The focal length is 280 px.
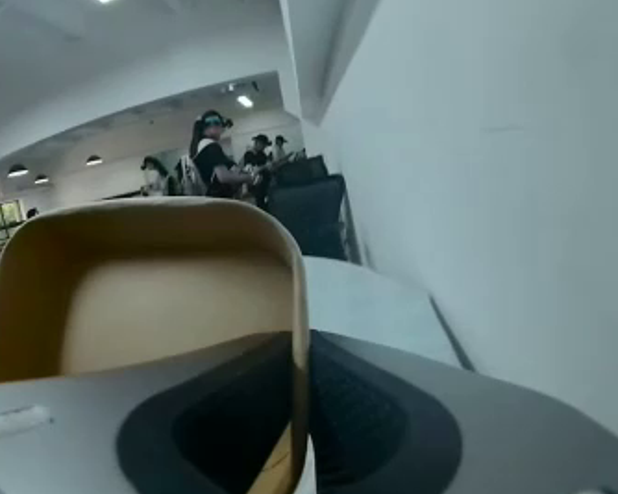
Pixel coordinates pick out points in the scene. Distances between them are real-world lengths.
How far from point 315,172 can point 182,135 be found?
622.0 cm

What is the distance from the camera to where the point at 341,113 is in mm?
1210

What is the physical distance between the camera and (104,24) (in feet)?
8.444

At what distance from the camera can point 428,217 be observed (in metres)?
0.524

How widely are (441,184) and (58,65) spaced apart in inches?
208.53

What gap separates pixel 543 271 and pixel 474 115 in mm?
191

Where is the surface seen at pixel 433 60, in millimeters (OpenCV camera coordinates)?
(179, -256, 319)

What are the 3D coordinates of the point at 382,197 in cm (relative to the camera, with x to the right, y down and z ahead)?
(22.8, -15.2, 84.2)

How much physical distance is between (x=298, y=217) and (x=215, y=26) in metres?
2.941

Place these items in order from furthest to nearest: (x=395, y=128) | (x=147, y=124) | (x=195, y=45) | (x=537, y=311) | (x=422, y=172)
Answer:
1. (x=147, y=124)
2. (x=195, y=45)
3. (x=395, y=128)
4. (x=422, y=172)
5. (x=537, y=311)

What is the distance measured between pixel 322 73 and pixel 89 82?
12.587ft

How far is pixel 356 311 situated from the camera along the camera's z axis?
568 mm

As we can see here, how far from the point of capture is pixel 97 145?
20.689 feet

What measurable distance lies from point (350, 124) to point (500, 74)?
0.912 m

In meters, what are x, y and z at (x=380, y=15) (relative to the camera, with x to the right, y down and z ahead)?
(0.145, -0.449, 0.427)

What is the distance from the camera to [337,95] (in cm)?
117.3

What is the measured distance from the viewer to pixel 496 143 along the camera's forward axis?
0.852ft

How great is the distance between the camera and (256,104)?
671.0 centimetres

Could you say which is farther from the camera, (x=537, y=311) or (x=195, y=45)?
(x=195, y=45)

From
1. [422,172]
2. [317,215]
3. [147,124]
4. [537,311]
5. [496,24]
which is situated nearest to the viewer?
[496,24]

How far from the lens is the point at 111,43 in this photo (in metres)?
2.721

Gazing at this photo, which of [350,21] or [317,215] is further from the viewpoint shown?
[317,215]

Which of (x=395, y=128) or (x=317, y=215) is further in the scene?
(x=317, y=215)
